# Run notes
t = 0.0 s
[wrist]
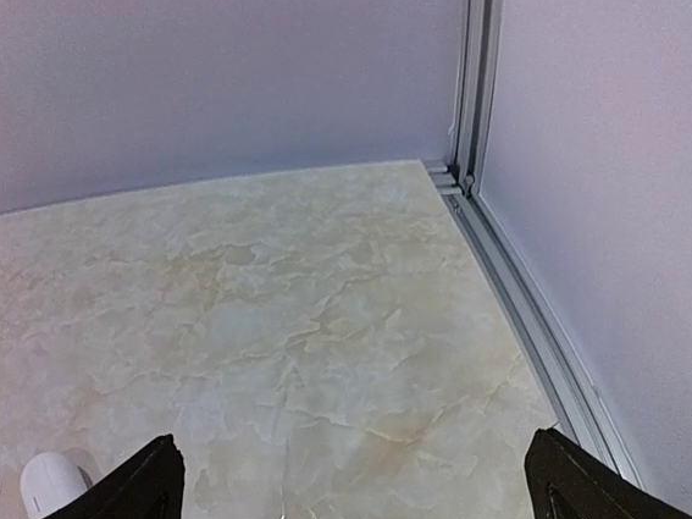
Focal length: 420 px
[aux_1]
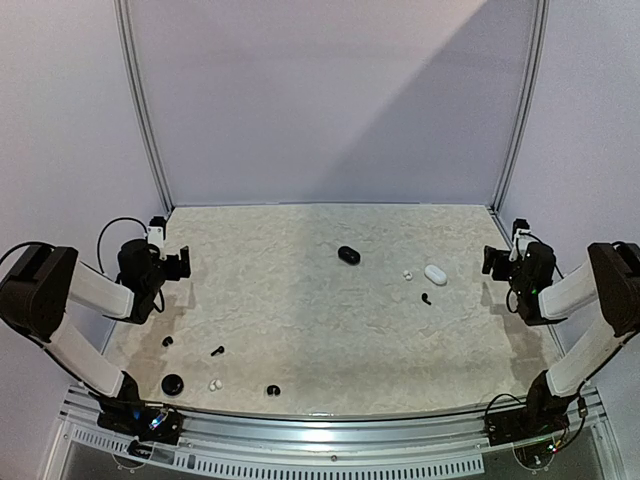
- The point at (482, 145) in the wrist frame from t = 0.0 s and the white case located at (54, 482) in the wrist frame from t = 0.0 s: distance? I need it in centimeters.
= 47.5
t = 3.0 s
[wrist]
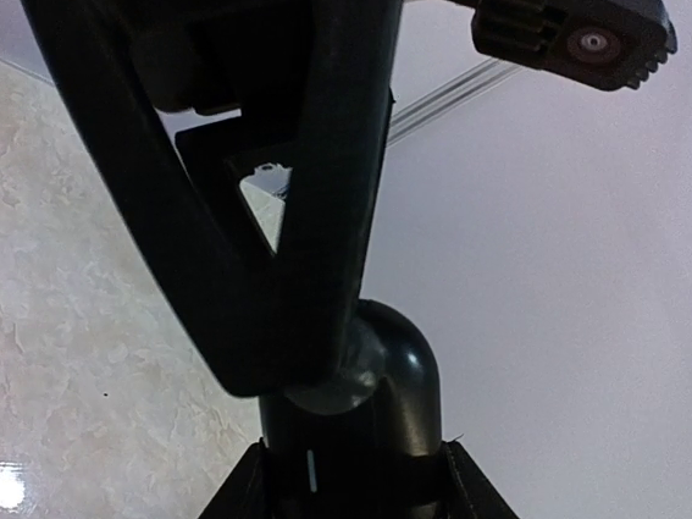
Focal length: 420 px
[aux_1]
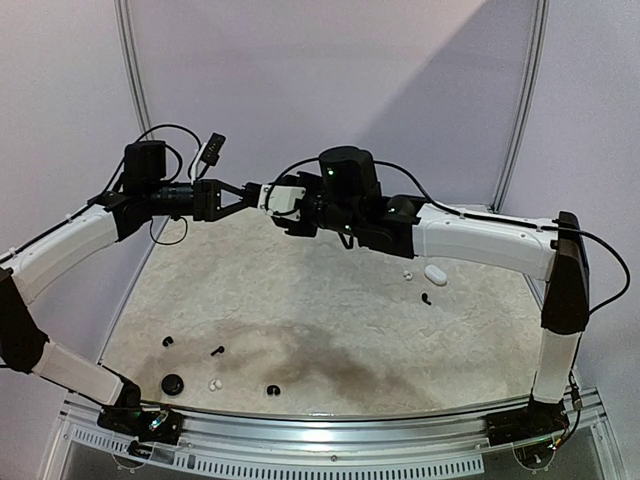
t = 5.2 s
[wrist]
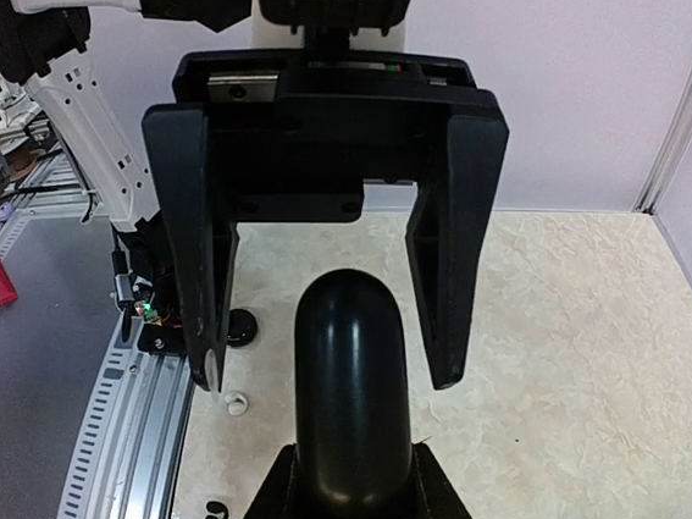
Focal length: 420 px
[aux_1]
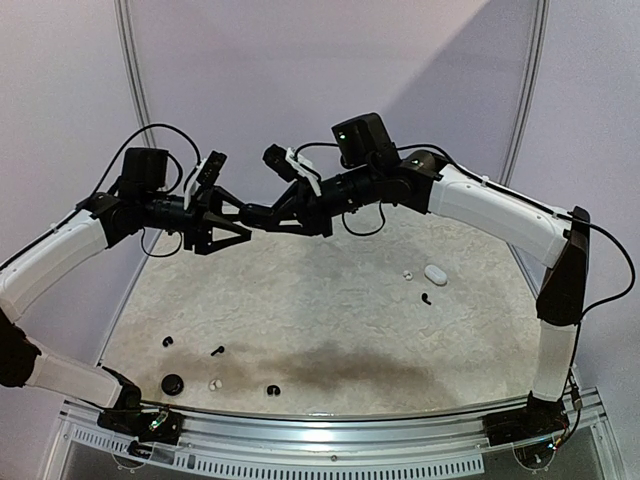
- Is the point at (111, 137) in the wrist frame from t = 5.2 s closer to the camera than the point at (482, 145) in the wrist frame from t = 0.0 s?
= Yes.
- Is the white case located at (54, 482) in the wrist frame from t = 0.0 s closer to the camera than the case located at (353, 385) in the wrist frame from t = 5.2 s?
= No.
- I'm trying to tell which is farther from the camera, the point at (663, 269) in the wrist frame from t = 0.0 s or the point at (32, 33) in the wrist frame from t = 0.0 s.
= point at (32, 33) in the wrist frame from t = 0.0 s
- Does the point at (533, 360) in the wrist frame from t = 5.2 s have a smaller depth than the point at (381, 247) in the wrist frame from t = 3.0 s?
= Yes.
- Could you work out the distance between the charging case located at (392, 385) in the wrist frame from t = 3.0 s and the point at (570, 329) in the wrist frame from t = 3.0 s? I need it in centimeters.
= 47.0
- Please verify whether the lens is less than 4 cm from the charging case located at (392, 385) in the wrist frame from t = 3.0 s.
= No.
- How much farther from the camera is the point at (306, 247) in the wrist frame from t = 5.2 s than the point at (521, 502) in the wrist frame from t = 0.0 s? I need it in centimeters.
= 40.7
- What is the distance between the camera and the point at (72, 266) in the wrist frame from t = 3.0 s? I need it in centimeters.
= 34.9
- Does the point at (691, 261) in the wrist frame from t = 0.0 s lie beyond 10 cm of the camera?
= Yes.
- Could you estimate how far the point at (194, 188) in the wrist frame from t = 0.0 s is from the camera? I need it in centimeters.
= 40.8
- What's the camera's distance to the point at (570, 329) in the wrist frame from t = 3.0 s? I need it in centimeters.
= 45.8
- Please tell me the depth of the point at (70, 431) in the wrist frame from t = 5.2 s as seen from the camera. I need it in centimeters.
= 39.3
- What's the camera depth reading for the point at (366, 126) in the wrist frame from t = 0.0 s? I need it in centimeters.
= 43.3
